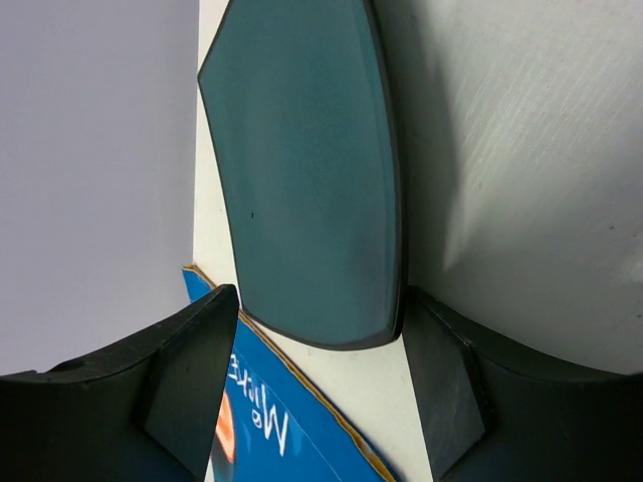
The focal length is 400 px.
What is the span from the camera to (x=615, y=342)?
92 millimetres

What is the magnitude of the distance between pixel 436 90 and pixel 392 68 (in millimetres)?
24

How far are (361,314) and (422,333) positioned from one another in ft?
0.132

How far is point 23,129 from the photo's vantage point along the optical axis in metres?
0.359

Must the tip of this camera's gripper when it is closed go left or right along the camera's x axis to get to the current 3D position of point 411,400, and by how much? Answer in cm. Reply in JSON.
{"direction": "right", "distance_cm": 3.8}

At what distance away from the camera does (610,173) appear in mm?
88

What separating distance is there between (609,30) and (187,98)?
15.67 inches

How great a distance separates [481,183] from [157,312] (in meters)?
0.583

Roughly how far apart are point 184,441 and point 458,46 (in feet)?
0.434

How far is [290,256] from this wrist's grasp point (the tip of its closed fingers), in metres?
0.061

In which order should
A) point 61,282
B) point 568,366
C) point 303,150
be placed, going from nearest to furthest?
point 568,366 → point 303,150 → point 61,282

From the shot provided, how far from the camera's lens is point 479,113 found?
0.115 meters

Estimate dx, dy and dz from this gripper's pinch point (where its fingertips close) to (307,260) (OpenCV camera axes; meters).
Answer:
(-0.005, -0.011, 0.042)

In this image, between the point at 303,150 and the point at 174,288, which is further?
the point at 174,288

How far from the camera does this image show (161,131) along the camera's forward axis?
42.3cm

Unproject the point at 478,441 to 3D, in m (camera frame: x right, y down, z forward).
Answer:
(0.031, 0.039, 0.076)

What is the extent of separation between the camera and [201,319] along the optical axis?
0.107 metres

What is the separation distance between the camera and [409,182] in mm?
144

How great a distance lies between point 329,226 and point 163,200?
0.370 m

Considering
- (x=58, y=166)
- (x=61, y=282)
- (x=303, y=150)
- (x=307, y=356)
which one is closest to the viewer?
(x=303, y=150)

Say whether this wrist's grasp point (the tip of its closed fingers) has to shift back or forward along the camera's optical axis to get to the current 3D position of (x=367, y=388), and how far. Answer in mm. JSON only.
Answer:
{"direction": "forward", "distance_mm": 41}

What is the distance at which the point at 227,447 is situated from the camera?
48.8 centimetres

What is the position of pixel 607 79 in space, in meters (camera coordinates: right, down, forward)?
(0.064, -0.035, 0.086)

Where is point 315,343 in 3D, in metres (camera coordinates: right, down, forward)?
(-0.001, 0.054, 0.204)

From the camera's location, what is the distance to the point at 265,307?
0.837 feet

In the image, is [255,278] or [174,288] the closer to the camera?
[255,278]
